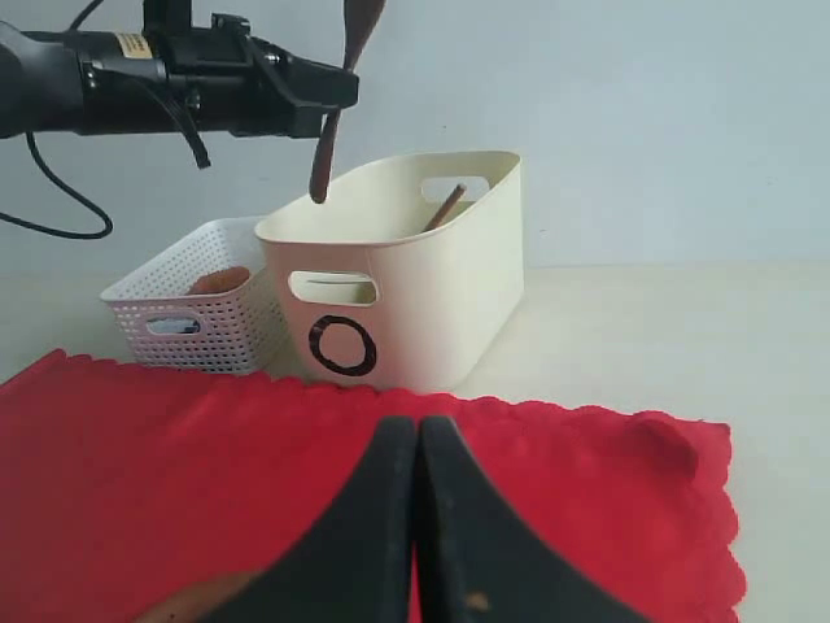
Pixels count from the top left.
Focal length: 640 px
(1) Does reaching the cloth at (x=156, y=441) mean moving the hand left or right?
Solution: Left
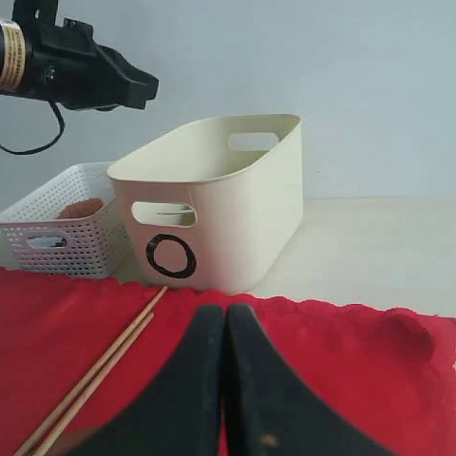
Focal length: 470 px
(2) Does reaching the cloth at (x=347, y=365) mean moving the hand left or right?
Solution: Right
